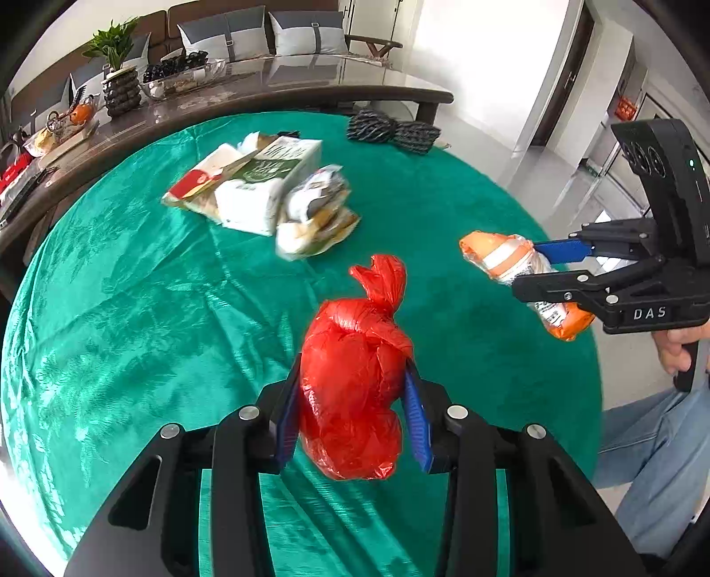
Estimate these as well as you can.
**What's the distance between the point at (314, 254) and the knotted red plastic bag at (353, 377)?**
Measured point to point, the point at (314, 254) and the knotted red plastic bag at (353, 377) are 0.116 m apart.

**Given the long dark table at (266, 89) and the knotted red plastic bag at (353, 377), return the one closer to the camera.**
Between the long dark table at (266, 89) and the knotted red plastic bag at (353, 377), the one closer to the camera is the knotted red plastic bag.

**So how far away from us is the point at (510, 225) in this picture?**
The point at (510, 225) is at a depth of 0.274 m.

